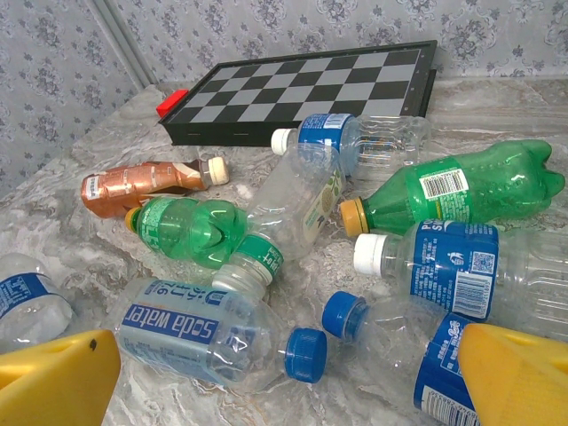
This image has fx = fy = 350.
If you extend the line from the blue-capped bottle at pixel <216, 336> through the white bottle cap at pixel <369, 244> beyond the white bottle cap at pixel <369, 244>, does it keep heading left or right horizontally? Answer: right
Assuming grippers parked at each side edge of the image and the closer one picks things up, will the left gripper pick up the green bottle at pixel <180, 228>? Answer: yes
In the camera's view, which way would the green bottle at pixel <180, 228> need to slide to line up with the white bottle cap at pixel <369, 244>: right or left? Answer: right
